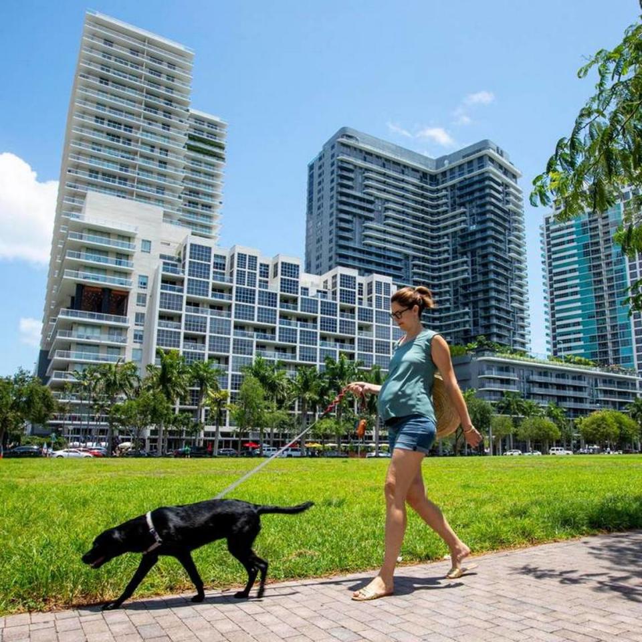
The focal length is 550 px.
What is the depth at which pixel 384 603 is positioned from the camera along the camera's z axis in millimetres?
3896

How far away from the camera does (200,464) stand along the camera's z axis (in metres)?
35.0

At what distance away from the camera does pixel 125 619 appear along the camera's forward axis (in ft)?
11.4

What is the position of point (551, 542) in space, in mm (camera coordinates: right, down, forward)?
(2769, 2657, 6570)

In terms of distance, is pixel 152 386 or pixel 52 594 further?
pixel 152 386

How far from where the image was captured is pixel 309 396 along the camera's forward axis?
2884 inches

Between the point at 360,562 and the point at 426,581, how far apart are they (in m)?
0.72

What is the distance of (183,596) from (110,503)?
19.2 feet

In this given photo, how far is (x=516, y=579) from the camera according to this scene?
4598mm

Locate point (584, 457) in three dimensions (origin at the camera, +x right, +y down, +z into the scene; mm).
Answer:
(26908, 13949, 55750)

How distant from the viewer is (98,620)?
3.46 metres

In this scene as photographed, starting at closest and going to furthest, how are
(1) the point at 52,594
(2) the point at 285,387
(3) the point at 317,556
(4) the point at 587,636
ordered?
(4) the point at 587,636
(1) the point at 52,594
(3) the point at 317,556
(2) the point at 285,387

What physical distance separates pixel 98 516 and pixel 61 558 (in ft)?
10.7

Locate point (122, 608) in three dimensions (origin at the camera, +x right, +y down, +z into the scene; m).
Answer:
(-1.35, 1.96, 3.73)

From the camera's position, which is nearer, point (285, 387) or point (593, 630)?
point (593, 630)

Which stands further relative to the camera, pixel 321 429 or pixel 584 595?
pixel 321 429

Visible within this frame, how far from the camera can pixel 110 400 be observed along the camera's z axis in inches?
2509

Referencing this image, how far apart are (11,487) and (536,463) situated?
3441 centimetres

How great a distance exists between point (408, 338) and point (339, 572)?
2207mm

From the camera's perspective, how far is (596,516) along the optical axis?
7621 millimetres

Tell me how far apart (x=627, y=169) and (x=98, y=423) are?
82.1 m

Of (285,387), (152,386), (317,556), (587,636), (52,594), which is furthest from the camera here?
(285,387)

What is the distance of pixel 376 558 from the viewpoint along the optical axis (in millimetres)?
5203
